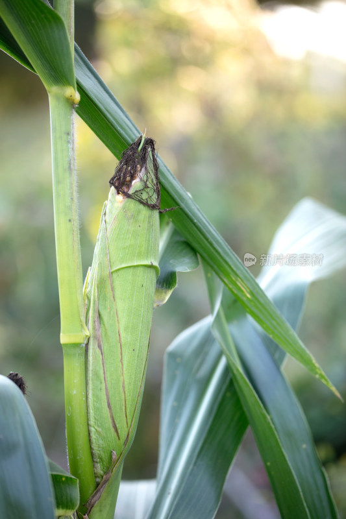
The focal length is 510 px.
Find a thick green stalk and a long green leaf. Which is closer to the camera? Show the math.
Thick green stalk: pixel (72, 290), depth: about 28.4 cm
Long green leaf: pixel (189, 216), depth: about 33.4 cm
Comparison: 28.4 < 33.4
Closer: thick green stalk
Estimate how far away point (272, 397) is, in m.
0.41
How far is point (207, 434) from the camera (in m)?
0.42
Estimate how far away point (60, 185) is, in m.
0.28
